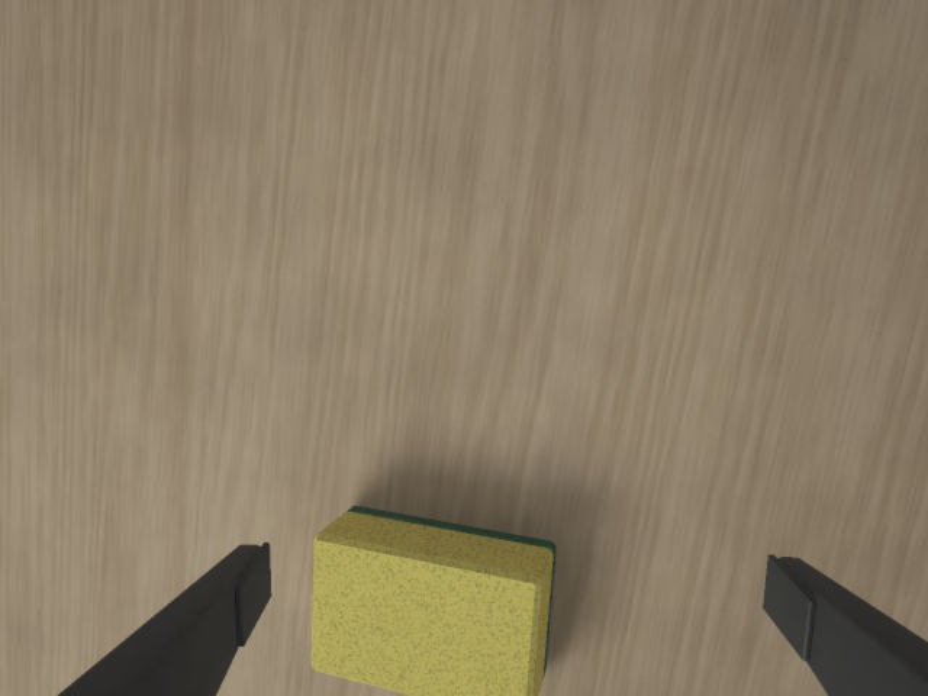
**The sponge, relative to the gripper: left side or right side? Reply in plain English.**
The sponge lies to the gripper's left.

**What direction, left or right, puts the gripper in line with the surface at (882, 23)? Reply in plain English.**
Relative to my fingers, the surface at (882, 23) is on my right.

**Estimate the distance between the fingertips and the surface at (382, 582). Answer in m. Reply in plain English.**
The straight-line distance between the gripper tips and the surface at (382, 582) is 0.139 metres.

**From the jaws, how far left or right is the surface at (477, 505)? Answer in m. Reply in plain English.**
The lateral offset of the surface at (477, 505) from the gripper fingertips is 0.006 metres to the left.

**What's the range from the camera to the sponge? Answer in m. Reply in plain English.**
The sponge appears at a camera distance of 0.253 metres.

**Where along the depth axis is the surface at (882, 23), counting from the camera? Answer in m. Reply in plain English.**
The camera is separated from the surface at (882, 23) by 0.217 metres.

